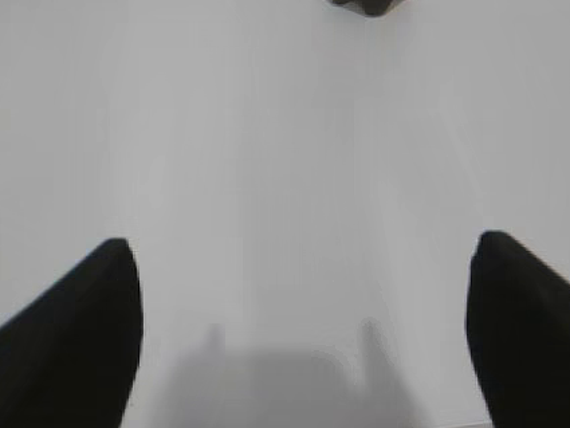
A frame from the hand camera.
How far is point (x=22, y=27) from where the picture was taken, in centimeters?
From where the picture was taken, point (x=22, y=27) is about 41 cm away.
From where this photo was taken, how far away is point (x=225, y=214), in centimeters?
Relative to the camera, point (x=225, y=214) sits at a depth of 33 cm.
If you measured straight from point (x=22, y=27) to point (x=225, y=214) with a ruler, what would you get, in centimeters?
The distance of point (x=22, y=27) from point (x=225, y=214) is about 19 cm.
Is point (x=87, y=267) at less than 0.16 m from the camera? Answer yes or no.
yes
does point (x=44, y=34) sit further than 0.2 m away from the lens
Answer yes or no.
yes
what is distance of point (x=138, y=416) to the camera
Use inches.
From the lens, point (x=138, y=416) is about 11 in away.
